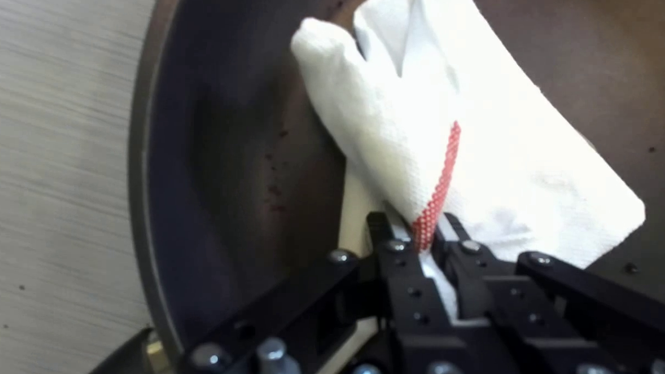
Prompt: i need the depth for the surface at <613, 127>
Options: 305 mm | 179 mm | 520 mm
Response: 179 mm

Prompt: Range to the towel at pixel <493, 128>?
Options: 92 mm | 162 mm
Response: 162 mm

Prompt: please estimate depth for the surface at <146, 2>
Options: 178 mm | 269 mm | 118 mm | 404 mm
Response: 178 mm

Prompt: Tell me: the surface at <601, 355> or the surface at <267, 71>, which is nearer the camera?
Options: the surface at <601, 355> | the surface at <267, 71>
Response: the surface at <601, 355>

